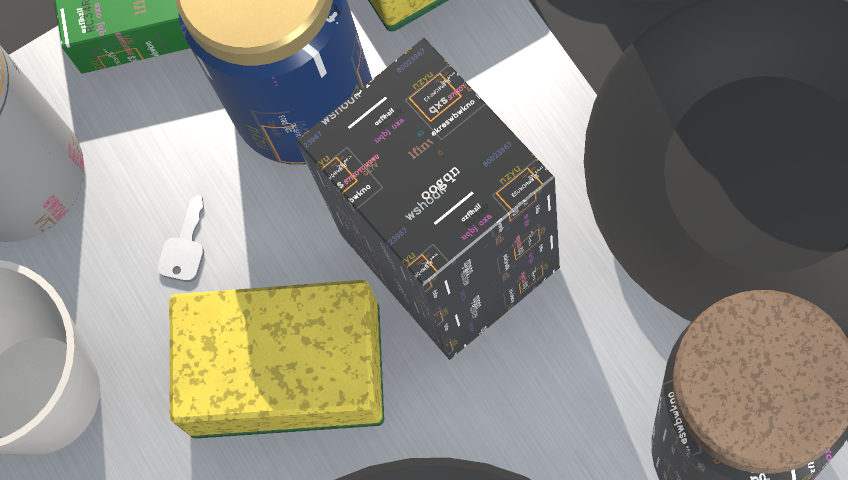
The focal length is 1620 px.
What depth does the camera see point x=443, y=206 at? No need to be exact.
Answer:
60 cm or so.
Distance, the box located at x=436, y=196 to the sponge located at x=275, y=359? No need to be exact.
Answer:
About 12 cm apart.
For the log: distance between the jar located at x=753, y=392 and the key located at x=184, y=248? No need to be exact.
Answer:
Just about 29 cm.
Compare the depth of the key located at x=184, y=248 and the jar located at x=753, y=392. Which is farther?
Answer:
The key, I'd say.
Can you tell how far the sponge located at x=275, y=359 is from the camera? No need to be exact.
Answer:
Around 68 cm.
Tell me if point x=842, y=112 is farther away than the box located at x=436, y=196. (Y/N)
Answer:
Y
